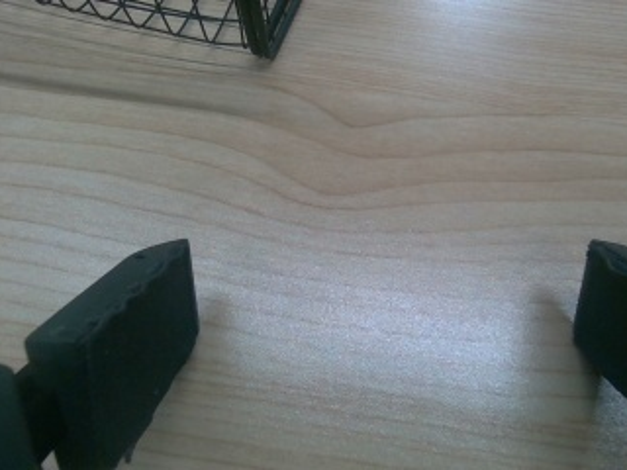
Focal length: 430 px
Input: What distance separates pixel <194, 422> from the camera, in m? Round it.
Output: Close to 0.10 metres.
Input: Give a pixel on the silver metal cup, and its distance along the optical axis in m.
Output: This photo doesn't show any silver metal cup.
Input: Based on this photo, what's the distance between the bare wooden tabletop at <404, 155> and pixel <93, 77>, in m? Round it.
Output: Just about 0.11 metres.
